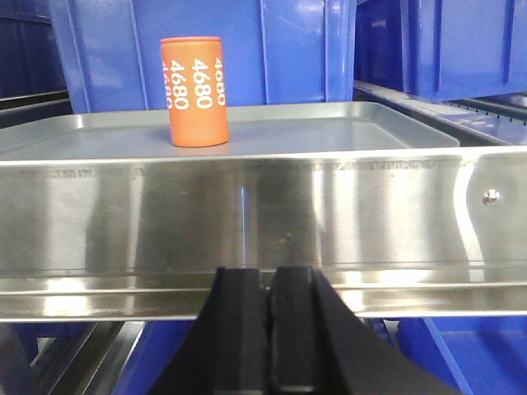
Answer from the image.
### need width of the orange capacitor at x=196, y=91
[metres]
The orange capacitor at x=196, y=91: about 0.046 metres.

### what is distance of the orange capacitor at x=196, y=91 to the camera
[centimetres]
It's about 30.6 centimetres away.

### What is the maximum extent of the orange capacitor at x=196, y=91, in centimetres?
8.2 centimetres.

